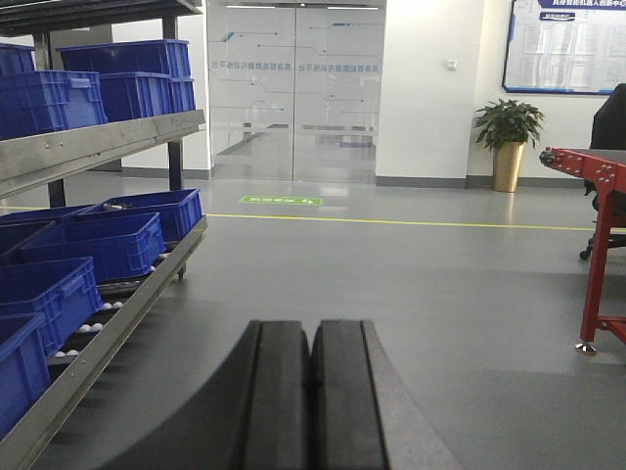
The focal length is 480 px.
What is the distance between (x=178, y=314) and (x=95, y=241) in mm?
691

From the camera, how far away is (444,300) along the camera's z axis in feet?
7.85

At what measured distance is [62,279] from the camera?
4.051 ft

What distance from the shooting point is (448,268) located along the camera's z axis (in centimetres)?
280.1

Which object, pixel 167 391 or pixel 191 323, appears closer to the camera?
pixel 167 391

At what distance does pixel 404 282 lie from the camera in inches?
102.17

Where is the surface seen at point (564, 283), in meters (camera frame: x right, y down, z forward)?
(1.420, 0.372, 2.629)

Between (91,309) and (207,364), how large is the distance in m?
0.57

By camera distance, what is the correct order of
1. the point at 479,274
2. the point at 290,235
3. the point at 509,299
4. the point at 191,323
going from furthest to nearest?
the point at 290,235 > the point at 479,274 > the point at 509,299 > the point at 191,323

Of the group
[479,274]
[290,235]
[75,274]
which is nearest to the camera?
[75,274]

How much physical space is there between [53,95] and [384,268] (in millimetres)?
2061

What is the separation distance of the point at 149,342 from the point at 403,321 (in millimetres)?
1100

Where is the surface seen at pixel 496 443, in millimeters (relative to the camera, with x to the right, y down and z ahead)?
(575, 681, 1444)

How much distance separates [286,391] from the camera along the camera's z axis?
8.8 centimetres

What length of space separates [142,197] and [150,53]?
0.69 m

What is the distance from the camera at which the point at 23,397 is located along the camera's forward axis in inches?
36.82

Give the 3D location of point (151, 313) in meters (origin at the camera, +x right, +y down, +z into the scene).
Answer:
(-0.697, 0.451, 2.193)

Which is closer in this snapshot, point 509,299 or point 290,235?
point 509,299

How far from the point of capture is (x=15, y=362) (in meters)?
0.93

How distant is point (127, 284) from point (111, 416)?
1.369 ft

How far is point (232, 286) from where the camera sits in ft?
8.24

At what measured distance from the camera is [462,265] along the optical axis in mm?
2858

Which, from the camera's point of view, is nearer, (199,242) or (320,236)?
(199,242)
